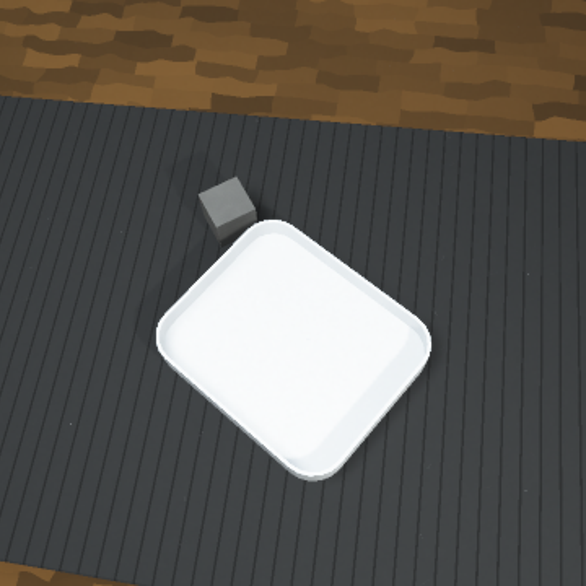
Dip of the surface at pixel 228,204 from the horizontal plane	0°
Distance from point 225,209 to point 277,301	0.12 metres
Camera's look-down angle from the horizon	66°
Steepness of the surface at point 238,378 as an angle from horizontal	0°
